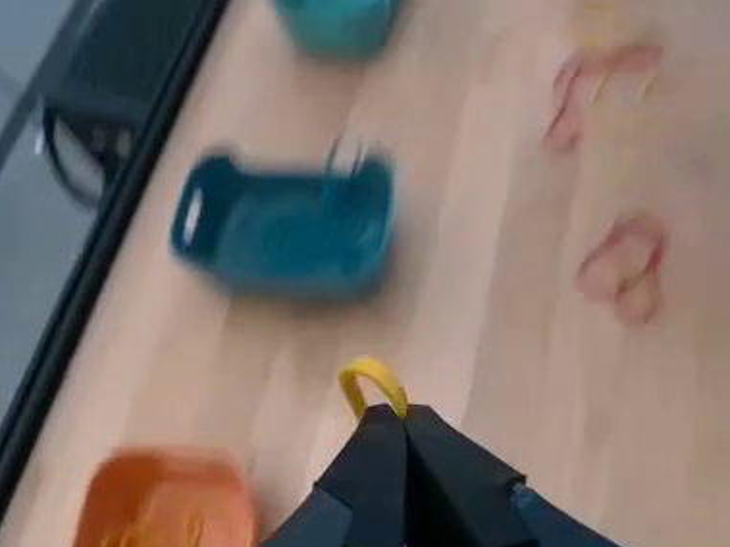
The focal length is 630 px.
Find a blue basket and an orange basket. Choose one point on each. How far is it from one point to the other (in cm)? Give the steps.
Blue basket: pixel (284, 232), depth ≈ 49.0 cm
Orange basket: pixel (168, 517), depth ≈ 41.9 cm
Gap in the image plane ≈ 21.5 cm
Depth gap = 49.0 − 41.9 = 7.1 cm
Distance = √(gap in the image plane² + depth gap²) = √(21.5² + 7.1²) = 22.6 cm
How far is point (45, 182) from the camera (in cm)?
178.0
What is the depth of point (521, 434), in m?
0.40
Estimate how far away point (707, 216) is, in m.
0.44
